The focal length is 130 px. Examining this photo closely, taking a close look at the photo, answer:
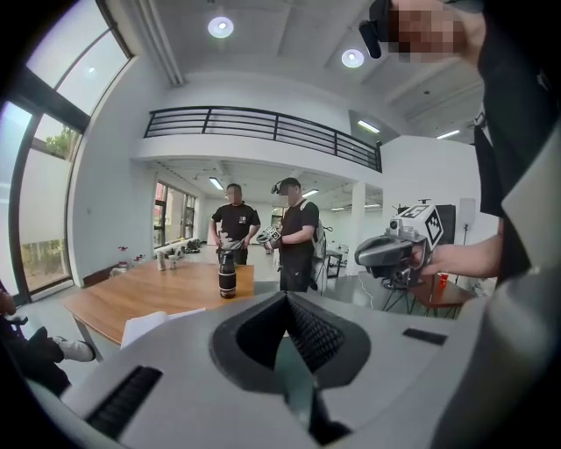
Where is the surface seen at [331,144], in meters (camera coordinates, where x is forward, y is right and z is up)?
(2.915, 1.222, 2.056)

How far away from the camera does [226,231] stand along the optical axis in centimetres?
165.6

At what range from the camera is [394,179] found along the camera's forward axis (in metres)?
2.768

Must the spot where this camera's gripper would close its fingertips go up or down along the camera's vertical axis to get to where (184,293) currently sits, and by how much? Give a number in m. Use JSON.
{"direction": "down", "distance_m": 0.324}

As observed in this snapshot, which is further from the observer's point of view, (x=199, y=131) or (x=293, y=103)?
(x=293, y=103)

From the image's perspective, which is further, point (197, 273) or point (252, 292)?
point (197, 273)

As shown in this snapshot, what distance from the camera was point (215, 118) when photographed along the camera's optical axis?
7.391 feet

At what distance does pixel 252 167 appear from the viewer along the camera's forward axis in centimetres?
323.4

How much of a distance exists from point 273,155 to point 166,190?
4143mm

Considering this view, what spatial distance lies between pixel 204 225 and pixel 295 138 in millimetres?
6323

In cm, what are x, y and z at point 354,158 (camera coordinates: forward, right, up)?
(316.3, 196.7, 186.5)

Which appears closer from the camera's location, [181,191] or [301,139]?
[301,139]

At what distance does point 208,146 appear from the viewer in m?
2.120

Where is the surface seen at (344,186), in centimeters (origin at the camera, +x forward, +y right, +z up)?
(407.0, 205.0, 131.4)

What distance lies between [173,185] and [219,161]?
2.673 metres

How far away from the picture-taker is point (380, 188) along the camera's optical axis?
10.290ft

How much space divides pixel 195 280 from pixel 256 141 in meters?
2.554

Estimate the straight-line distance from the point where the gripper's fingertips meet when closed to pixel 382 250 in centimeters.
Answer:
18.3

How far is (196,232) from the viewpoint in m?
6.037

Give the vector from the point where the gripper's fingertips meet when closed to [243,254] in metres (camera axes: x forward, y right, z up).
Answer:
(1.609, -0.545, -0.337)

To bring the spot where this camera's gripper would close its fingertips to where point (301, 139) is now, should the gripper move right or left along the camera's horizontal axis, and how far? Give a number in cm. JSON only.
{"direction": "right", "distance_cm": 42.4}

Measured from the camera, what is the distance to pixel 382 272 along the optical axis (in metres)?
0.230

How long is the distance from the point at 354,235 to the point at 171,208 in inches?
246.50

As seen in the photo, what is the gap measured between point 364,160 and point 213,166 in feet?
13.749

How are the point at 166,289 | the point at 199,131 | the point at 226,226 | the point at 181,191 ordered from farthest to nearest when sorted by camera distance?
the point at 181,191
the point at 199,131
the point at 226,226
the point at 166,289

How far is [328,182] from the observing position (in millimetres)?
3983

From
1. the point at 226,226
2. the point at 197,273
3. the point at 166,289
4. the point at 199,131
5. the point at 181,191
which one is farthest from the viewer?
the point at 181,191
